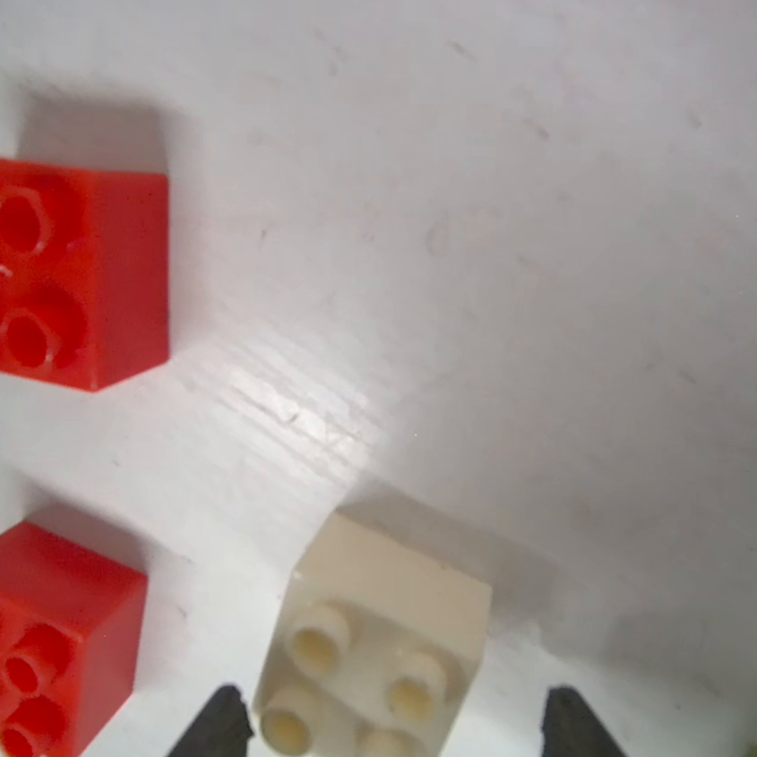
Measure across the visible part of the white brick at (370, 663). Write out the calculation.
Actual span ≈ 3.0 cm
Edges: (277, 620), (462, 706)
Span in the image = √((462 - 277)² + (706 - 620)²) = 204 px
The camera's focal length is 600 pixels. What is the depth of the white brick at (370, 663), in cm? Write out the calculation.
Distance = focal length · actual span / span in the image = 600 · 3.0 / 204 = 8.8 cm
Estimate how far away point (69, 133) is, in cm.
10.2
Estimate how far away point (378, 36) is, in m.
0.09
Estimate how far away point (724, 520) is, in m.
0.09
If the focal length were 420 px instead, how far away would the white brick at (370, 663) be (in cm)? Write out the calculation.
Distance = focal length · actual span / span in the image = 420 · 3.0 / 204 = 6.2 cm
